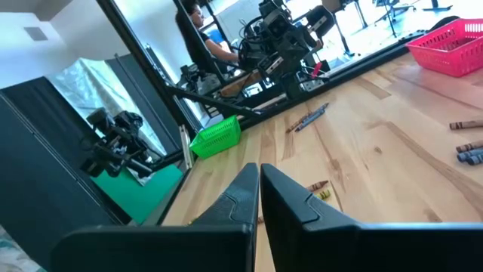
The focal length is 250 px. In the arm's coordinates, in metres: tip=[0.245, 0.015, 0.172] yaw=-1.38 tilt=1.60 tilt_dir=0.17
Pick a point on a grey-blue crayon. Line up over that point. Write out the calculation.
Grey-blue crayon: pixel (463, 156)
Where the gripper would land: below the image
Offset right in the image ≈ 0.187 m
Offset up in the image ≈ 0.165 m
Image right, in the arm's axes = (cos(yaw), sin(yaw)) = (cos(-1.38), sin(-1.38)) = (0.190, -0.982)
Image up, in the arm's axes = (-sin(yaw), cos(yaw)) = (0.982, 0.190)
Move = offset right * image right + offset up * image up = 0.187 * (0.190, -0.982) + 0.165 * (0.982, 0.190) = (0.198, -0.152) m
New position = tip + move = (0.245, 0.015) + (0.198, -0.152) = (0.443, -0.137) m
Length of the move = sqrt(0.198^2 + (-0.152)^2) = 0.250 m
Lined up before the move (within 0.02 m)? 0.250 >= 0.02, so no
